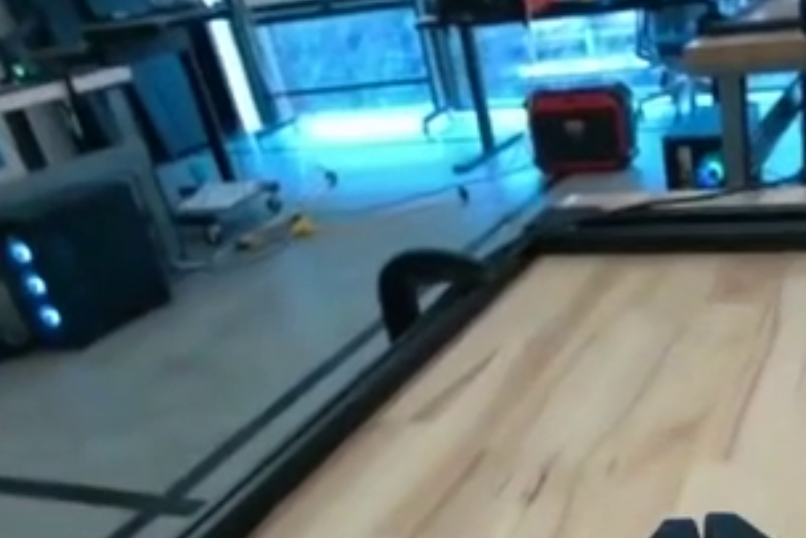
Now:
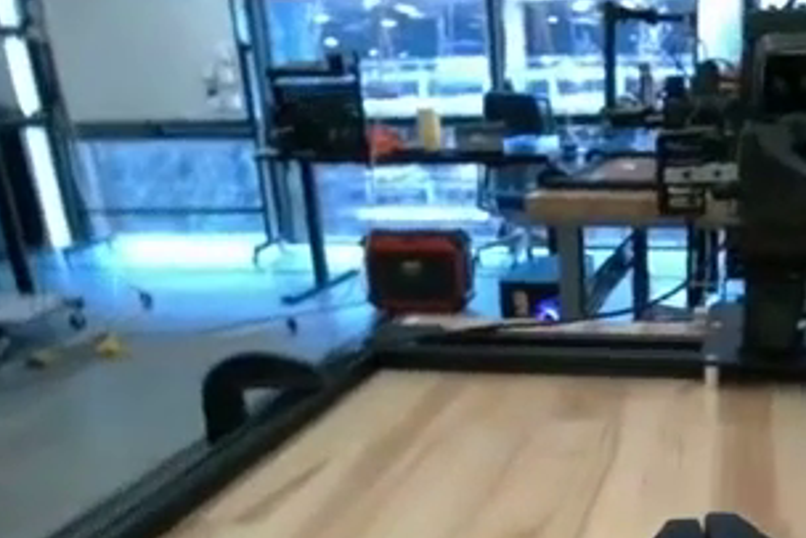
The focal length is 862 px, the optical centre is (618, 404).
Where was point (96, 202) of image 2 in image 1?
[279, 85]
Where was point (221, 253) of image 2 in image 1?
[394, 125]
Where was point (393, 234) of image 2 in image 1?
[554, 93]
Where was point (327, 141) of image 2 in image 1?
[483, 2]
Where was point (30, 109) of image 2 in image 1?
[211, 0]
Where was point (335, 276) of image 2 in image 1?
[501, 142]
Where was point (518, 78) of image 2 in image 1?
out of view
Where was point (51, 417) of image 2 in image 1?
[261, 296]
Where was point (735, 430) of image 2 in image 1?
out of view
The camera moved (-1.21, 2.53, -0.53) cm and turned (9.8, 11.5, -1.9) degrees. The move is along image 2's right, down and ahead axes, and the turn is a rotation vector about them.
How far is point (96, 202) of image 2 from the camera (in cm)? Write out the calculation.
Match in image 1: (279, 85)
Lens distortion: small
Corrected for the turn = (279, 85) rotated by (-9.8, -11.5, 1.9) degrees = (93, 206)
Shift in y = 206 - 202 = 4 px, too small to triangulate
Depth by eye: about 503.1 cm
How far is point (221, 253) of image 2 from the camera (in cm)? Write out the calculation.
Match in image 1: (394, 125)
Lens distortion: small
Corrected for the turn = (394, 125) rotated by (-9.8, -11.5, 1.9) degrees = (218, 257)
Shift in y = 257 - 253 = 4 px, too small to triangulate
Depth by eye: about 506.3 cm
